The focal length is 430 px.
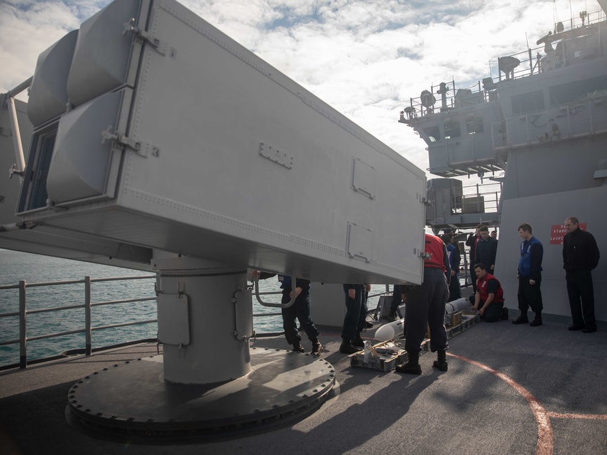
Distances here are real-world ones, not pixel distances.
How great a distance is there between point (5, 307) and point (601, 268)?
989 inches

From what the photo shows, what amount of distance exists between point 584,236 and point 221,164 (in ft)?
21.4

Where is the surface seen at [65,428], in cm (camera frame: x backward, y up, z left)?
(-372, -174, 206)

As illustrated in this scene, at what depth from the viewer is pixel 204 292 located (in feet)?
14.5

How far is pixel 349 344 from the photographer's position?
6.20m

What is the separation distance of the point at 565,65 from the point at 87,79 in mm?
16781

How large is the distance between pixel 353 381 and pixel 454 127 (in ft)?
57.7

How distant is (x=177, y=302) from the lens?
4421mm

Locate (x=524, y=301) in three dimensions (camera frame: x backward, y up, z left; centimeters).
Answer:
(-803, -141, -422)

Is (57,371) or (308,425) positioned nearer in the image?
(308,425)

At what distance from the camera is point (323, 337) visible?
7440 millimetres

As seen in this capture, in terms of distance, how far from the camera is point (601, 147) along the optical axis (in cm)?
1386

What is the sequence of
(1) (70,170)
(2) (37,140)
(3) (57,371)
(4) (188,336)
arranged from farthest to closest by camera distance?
1. (3) (57,371)
2. (4) (188,336)
3. (2) (37,140)
4. (1) (70,170)

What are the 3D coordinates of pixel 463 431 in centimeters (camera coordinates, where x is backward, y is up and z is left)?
(-335, -162, -127)

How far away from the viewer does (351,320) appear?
243 inches

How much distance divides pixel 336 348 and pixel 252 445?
338 centimetres

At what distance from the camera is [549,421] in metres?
3.48

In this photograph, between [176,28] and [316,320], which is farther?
[316,320]

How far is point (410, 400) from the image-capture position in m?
4.15

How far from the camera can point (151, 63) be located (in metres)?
2.67

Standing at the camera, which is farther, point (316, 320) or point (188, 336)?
point (316, 320)

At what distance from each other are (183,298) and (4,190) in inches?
89.2

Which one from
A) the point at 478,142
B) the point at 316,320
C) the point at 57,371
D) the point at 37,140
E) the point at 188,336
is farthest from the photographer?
the point at 478,142
